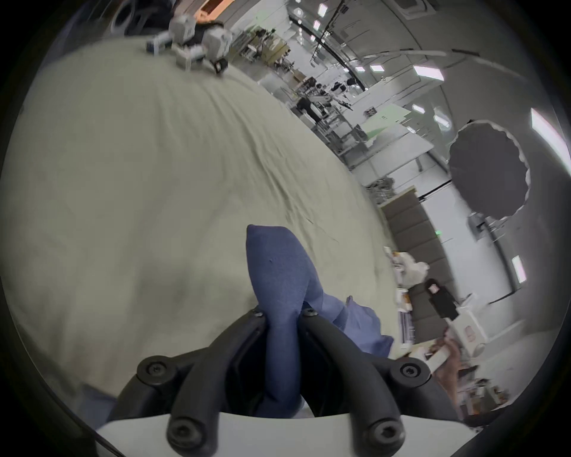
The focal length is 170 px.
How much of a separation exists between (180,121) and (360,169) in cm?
361.0

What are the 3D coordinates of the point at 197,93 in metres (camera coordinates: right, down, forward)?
(-0.215, -0.330, 0.285)

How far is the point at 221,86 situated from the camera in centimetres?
38.4

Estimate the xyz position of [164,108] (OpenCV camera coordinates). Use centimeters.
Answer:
(-21.7, -21.5, 19.7)

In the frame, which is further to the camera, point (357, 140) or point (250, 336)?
point (357, 140)

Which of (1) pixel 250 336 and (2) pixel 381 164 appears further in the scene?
(2) pixel 381 164

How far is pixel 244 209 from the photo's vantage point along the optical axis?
9.82 inches

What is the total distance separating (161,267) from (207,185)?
0.129m

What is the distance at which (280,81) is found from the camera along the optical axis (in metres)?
3.978

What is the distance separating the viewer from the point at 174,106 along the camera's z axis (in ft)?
0.709

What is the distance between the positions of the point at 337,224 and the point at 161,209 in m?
0.435

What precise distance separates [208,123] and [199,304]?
0.318 m

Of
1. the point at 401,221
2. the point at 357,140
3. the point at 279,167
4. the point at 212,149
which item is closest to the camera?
the point at 212,149

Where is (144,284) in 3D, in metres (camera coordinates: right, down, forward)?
(-0.131, 0.052, 0.115)

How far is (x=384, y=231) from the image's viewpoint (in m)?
0.993

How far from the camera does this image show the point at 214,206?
0.211 metres

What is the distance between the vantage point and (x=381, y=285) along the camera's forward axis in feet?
1.832

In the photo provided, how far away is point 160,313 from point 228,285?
8.3cm

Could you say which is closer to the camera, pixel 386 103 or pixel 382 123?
pixel 382 123

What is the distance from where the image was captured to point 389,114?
9.590ft

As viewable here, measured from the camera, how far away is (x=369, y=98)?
13.078 feet

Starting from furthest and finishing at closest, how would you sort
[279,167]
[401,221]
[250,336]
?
[401,221] > [279,167] > [250,336]

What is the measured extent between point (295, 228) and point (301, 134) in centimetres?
53.7
